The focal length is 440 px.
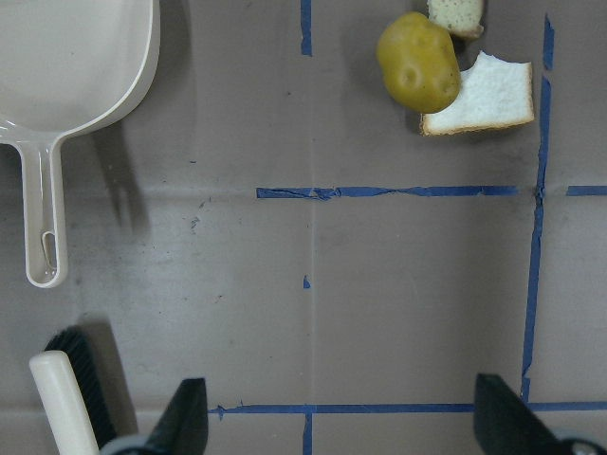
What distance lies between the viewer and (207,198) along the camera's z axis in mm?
452

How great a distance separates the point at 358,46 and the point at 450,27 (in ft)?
0.282

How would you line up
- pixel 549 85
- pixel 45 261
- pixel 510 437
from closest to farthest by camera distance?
1. pixel 510 437
2. pixel 45 261
3. pixel 549 85

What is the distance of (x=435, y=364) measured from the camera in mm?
477

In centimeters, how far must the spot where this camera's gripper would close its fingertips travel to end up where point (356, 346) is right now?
32.5

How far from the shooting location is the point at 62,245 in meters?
0.372

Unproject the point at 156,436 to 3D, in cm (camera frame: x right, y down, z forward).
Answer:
(-3.8, 5.3, 11.1)

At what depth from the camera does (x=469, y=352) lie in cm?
47.5

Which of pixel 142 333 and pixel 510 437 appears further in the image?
pixel 142 333

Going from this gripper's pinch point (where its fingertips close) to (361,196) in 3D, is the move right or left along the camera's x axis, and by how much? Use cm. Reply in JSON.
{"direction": "right", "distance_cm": 4.6}

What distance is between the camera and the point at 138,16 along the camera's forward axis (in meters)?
0.426

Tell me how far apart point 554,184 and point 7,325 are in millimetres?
596

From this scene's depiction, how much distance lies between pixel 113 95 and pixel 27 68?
0.290 ft

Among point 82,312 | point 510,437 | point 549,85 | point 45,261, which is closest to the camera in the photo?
point 510,437

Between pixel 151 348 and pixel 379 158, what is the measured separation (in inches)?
12.42

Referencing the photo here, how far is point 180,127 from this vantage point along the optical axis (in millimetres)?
442

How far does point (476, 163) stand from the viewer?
446 mm

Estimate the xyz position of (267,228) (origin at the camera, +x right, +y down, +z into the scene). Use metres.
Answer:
(-0.039, 0.001, 0.456)

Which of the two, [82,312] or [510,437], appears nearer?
[510,437]

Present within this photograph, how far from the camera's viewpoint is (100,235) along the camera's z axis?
0.459 meters

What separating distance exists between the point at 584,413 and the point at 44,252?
573mm

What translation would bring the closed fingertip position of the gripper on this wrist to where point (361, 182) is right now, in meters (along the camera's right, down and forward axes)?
(0.046, -0.104, 0.289)

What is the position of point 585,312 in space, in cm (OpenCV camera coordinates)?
(29.8, 9.0, 46.8)

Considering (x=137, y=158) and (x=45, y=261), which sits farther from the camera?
(x=137, y=158)

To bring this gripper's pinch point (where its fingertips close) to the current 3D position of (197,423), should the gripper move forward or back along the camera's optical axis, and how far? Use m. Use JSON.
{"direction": "back", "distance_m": 0.026}

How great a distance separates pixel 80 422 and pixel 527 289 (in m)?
0.474

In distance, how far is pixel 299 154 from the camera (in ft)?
1.461
